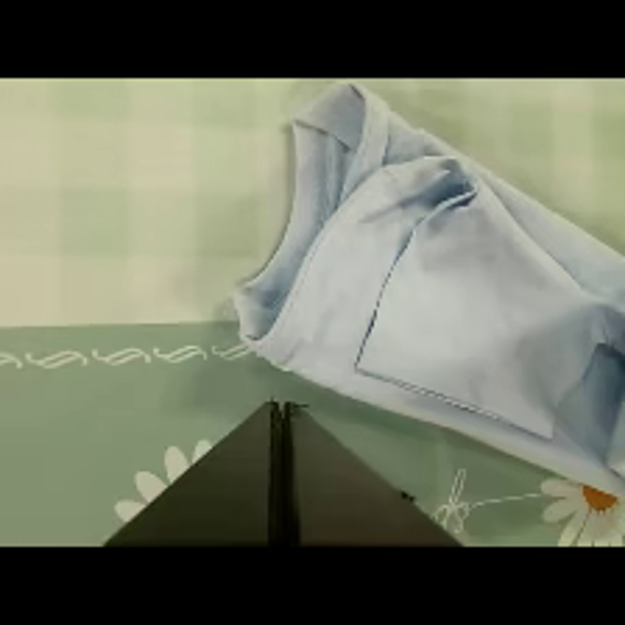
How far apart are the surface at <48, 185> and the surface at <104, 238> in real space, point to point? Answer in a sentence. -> A straight line from the surface at <48, 185> to the surface at <104, 238> would be 0.041 metres long.
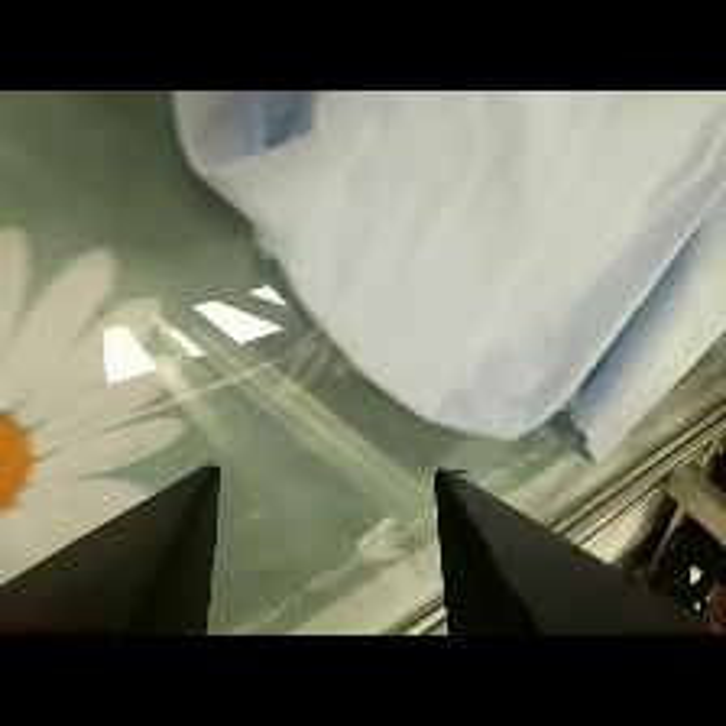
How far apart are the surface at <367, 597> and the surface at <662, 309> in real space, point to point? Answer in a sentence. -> A straight line from the surface at <367, 597> to the surface at <662, 309> would be 0.182 metres long.
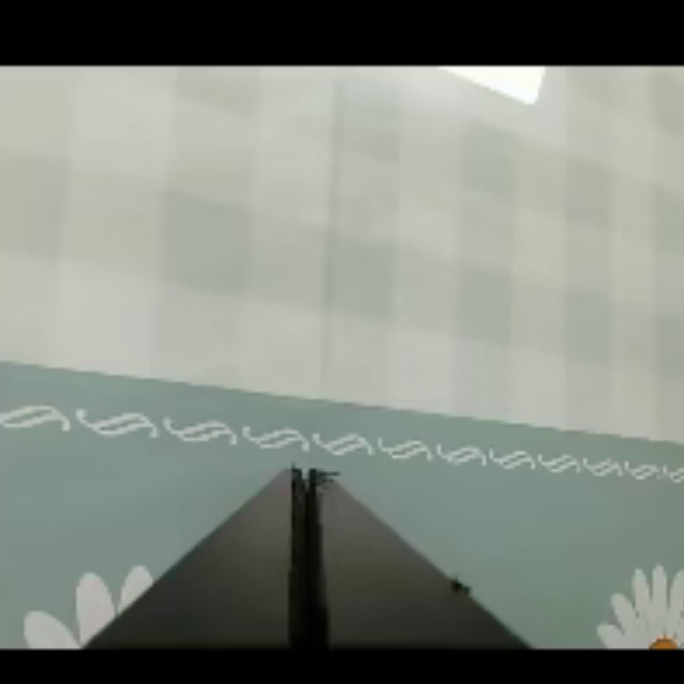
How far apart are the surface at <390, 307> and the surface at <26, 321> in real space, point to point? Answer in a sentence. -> A straight line from the surface at <390, 307> to the surface at <26, 321> would be 0.165 metres long.
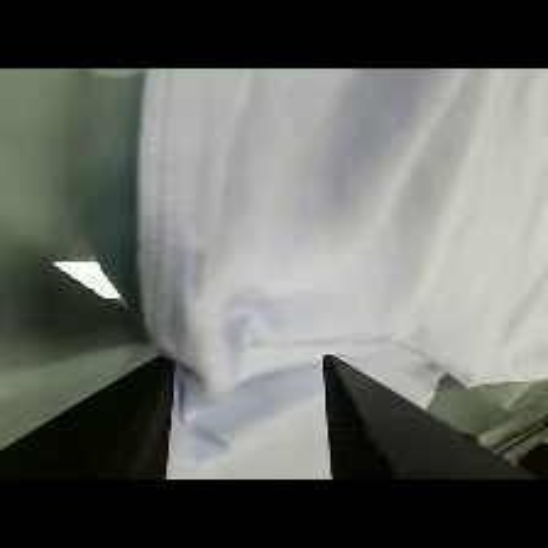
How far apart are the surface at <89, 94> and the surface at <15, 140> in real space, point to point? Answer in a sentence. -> A straight line from the surface at <89, 94> to the surface at <15, 140> would be 0.016 metres long.
